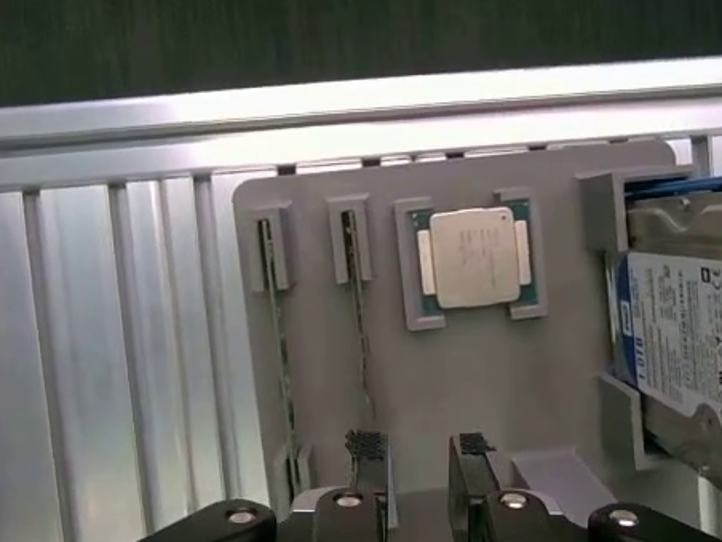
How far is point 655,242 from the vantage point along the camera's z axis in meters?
0.232

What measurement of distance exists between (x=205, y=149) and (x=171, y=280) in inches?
2.51

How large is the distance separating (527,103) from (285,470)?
0.676 ft

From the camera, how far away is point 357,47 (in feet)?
3.638

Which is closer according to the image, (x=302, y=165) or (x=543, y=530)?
(x=543, y=530)

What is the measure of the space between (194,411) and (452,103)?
19.2 centimetres

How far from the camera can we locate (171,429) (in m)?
0.308

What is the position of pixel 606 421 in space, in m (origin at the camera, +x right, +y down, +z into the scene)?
(0.115, 0.070, 0.289)

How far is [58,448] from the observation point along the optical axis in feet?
1.013

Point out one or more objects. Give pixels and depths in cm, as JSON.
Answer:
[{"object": "grey parts tray", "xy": [524, 397], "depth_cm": 29.4}, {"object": "processor chip", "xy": [472, 261], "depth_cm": 27.7}]

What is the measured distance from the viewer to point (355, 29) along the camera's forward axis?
110.7 centimetres

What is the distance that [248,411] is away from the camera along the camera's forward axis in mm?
305

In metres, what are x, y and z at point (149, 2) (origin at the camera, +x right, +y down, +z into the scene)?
(-0.368, -0.469, 1.104)

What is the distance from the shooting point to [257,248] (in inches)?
10.66

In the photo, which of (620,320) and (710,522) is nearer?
(620,320)

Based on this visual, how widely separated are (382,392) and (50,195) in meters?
0.180

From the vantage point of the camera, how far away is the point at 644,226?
24.0cm

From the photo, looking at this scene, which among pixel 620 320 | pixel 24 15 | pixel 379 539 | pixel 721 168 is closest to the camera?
pixel 379 539
